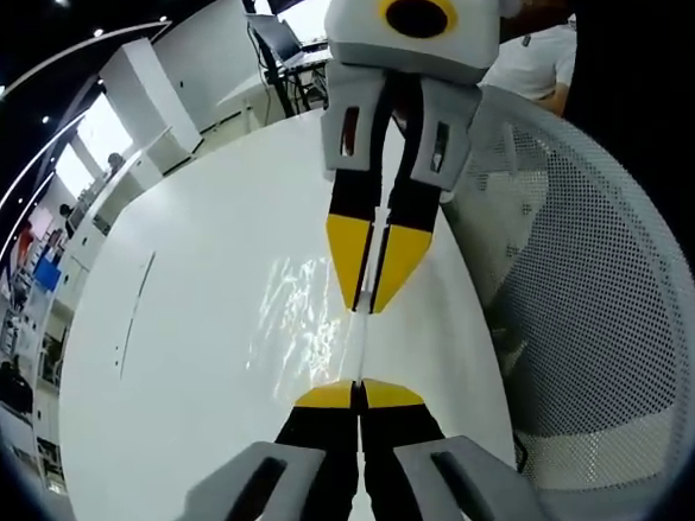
> Which would the camera see as farther away: the spot at pixel [408, 167] or the spot at pixel [446, 279]?
The spot at pixel [446, 279] is farther.
> What's the camera's distance to the white table seen at [181, 369]? Answer in centimeters.
Somewhere near 26.9 centimetres.
> Does the spot at pixel [428, 124] sit beyond the 22 centimetres mark from the camera? Return a boolean.
false
> the spot at pixel [170, 226] vs the spot at pixel [321, 406], which is further away
The spot at pixel [170, 226], by depth.
> How far is the spot at pixel [291, 153] from where the picture was taken? Answer in centimeters.
Roughly 51.2 centimetres from the viewpoint.
> Camera-to-spot at pixel [543, 194] range? Answer in centimeters.
That's 17.2 centimetres.
